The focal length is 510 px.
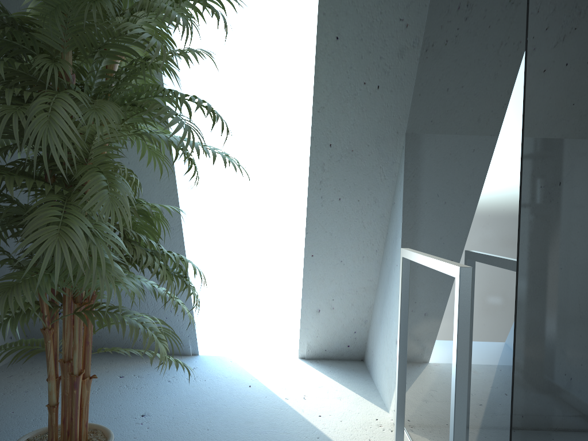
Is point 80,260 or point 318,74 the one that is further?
point 318,74

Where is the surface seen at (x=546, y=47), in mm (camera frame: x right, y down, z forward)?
(1057, -721, 2129)

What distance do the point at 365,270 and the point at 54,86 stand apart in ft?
6.48

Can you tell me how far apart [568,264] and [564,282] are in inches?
3.4

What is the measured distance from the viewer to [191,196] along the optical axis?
9.73ft

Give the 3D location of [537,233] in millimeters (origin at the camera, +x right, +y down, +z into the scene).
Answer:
(1144, 61, 2390)

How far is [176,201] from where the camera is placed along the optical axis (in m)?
2.64

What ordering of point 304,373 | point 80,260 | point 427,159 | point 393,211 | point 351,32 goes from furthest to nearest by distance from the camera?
point 304,373
point 393,211
point 351,32
point 427,159
point 80,260

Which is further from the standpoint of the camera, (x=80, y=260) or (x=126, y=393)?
(x=126, y=393)

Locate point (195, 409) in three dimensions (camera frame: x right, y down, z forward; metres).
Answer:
(-0.48, 0.92, 2.48)

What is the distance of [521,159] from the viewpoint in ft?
3.81

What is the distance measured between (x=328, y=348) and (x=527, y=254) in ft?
4.80

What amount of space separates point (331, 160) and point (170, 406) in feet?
4.73

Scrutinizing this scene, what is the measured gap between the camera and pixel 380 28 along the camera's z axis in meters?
2.09

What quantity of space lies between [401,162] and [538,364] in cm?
115

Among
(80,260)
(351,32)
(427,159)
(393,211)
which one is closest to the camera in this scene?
(80,260)

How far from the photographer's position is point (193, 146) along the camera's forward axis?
1.34 m

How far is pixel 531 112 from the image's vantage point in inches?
90.9

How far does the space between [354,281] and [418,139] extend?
1113mm

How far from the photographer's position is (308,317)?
10.4ft

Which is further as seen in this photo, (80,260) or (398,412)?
(398,412)

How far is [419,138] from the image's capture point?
210 cm

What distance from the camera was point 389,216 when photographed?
105 inches
